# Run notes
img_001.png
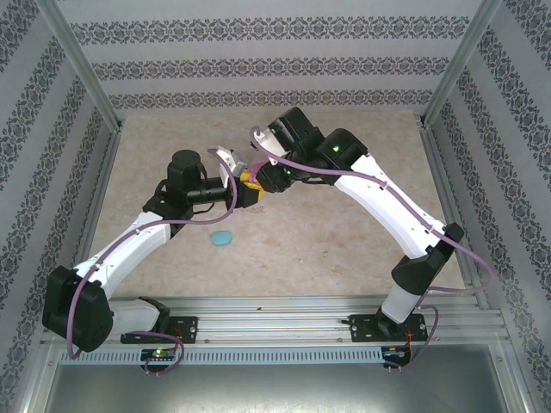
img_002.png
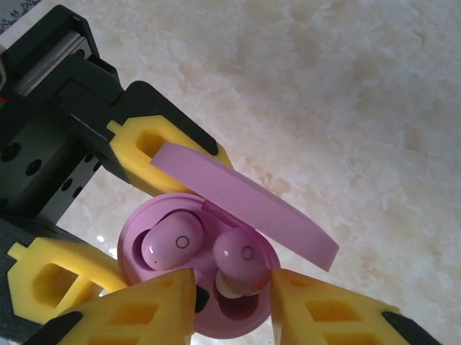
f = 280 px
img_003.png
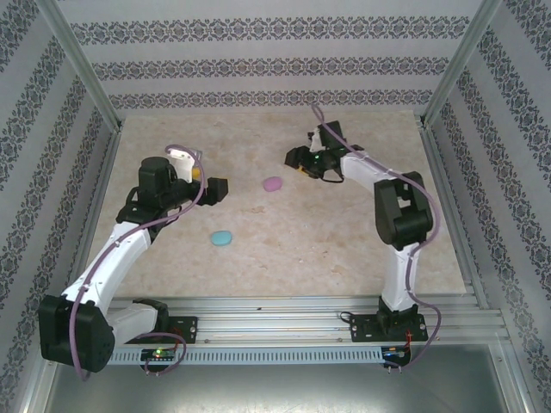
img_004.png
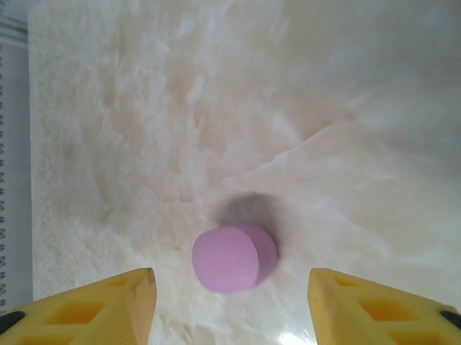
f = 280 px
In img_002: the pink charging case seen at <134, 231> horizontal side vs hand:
Left
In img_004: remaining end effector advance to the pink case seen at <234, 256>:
6 cm
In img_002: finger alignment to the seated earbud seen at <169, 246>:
2 cm to the left and 1 cm up
